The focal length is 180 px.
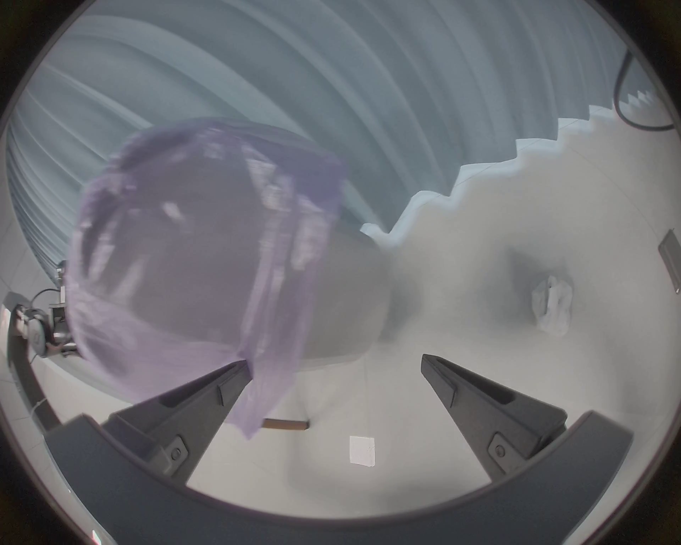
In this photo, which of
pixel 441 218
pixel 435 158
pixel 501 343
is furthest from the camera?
pixel 441 218

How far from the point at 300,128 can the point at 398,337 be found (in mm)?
511

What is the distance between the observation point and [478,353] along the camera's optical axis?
275mm

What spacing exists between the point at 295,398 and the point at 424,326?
49.5cm

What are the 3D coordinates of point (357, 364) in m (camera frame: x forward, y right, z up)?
(0.459, 0.048, -0.243)

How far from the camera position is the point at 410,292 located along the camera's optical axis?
44.5 cm

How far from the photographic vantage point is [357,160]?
0.398 metres

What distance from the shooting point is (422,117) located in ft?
0.993

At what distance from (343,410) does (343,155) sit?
2.079 feet

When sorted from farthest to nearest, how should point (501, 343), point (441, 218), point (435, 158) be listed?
point (441, 218) → point (435, 158) → point (501, 343)

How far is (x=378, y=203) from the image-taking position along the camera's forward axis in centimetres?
47.2

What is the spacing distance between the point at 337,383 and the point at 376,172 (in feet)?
1.907

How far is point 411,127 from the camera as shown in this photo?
1.060 ft

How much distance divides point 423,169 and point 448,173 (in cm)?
7.0

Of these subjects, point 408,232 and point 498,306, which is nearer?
point 498,306

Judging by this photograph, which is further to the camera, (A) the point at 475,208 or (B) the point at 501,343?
(A) the point at 475,208

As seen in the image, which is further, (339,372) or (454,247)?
(339,372)

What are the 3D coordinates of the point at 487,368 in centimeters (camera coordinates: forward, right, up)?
(25.1, 26.6, -17.1)

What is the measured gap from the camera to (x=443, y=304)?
1.207 feet

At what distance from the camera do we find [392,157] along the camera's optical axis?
1.440 feet

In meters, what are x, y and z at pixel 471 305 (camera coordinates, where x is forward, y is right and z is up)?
(0.324, 0.271, -0.066)

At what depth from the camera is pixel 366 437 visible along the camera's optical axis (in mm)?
335

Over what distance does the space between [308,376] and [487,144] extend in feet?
2.908
